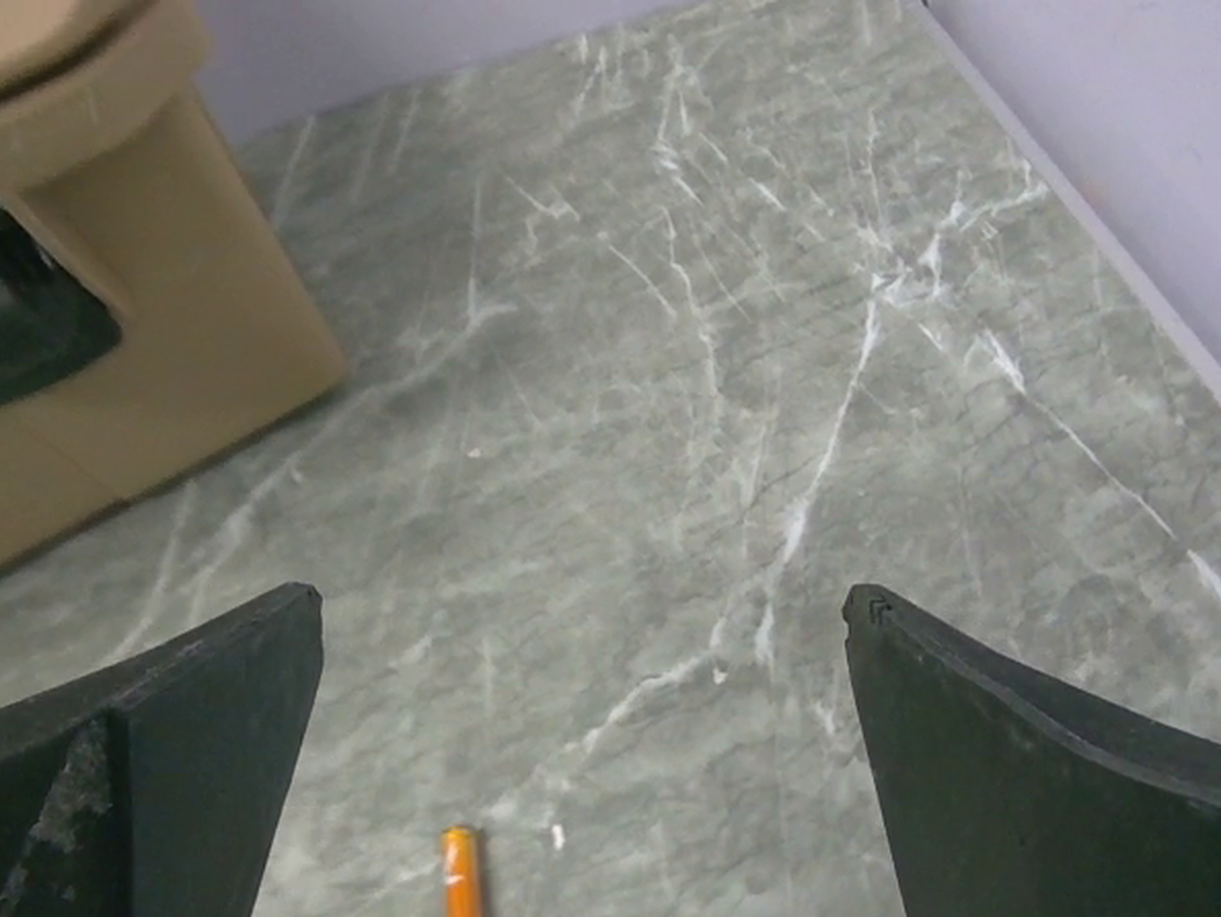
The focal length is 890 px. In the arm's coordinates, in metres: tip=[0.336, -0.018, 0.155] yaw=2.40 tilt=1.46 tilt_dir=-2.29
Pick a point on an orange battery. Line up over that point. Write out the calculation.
Orange battery: at (459, 837)
Where the gripper would land: (682, 820)
Error right in the picture ≈ -0.067 m
Error up in the picture ≈ -0.005 m
Picture right, in the arm's axes = (cos(yaw), sin(yaw)) = (cos(2.40), sin(2.40)) = (-0.737, 0.675)
Picture up, in the arm's axes = (-sin(yaw), cos(yaw)) = (-0.675, -0.737)
Move = error right × picture right + error up × picture up = -0.067 × (-0.737, 0.675) + (-0.005) × (-0.675, -0.737) = (0.053, -0.042) m
Goal = tip + move = (0.336, -0.018) + (0.053, -0.042) = (0.389, -0.060) m
Length of the move = √(0.053² + (-0.042)²) = 0.068 m
Lined up to begin with (within 0.02 m)? 0.068 ≥ 0.02, so no
